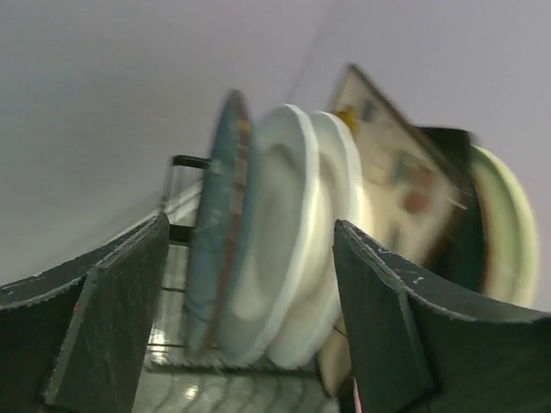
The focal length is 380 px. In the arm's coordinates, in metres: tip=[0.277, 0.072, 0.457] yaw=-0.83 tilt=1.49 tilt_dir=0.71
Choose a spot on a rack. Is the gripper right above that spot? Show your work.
Rack: pixel (176, 384)
Going straight down, the gripper lands at: (160, 375)
Gap right in the image ≈ 0.022 m
Gap up in the image ≈ -0.010 m
Image right, in the arm's axes = (cos(yaw), sin(yaw)) = (cos(-0.83), sin(-0.83)) = (0.675, -0.738)
Image up, in the arm's axes = (-sin(yaw), cos(yaw)) = (0.738, 0.675)
Move = gap right * image right + gap up * image up = 0.022 * (0.675, -0.738) + (-0.010) * (0.738, 0.675) = (0.007, -0.023) m
Goal = tip + move = (0.277, 0.072) + (0.007, -0.023) = (0.284, 0.049) m
Distance to move = sqrt(0.007^2 + (-0.023)^2) = 0.024 m
Lined up (within 0.02 m)? 0.024 >= 0.02, so no
